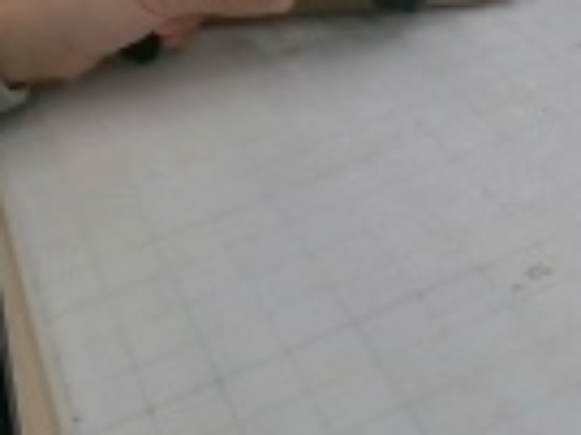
Depth-wise, of the point at (19,204) and the point at (256,273), the nearer is the point at (256,273).
Depth-wise, of the point at (570,325) and the point at (449,71), the nearer is the point at (570,325).
Depth-wise, of the point at (62,144) and the point at (501,234), the nearer is the point at (501,234).
Straight-line distance, the point at (501,234) to the point at (19,204): 200 millimetres.
In this image, the depth of the point at (454,282) is roughly 316 millimetres.
